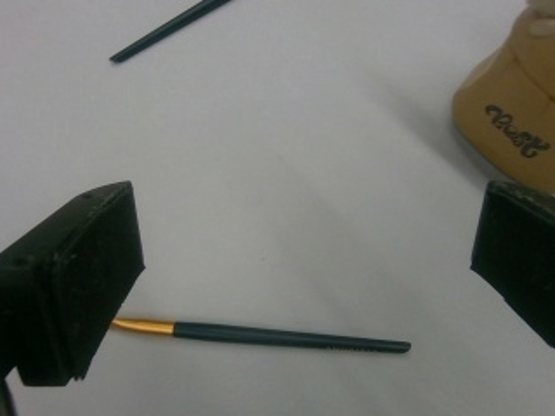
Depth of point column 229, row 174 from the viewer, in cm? 21.5 cm
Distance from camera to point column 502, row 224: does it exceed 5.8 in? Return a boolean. false
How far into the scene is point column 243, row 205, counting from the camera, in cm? 20.7 cm
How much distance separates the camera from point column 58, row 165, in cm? 22.3 cm
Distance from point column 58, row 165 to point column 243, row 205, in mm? 116 mm
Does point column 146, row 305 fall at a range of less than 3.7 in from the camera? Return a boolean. false
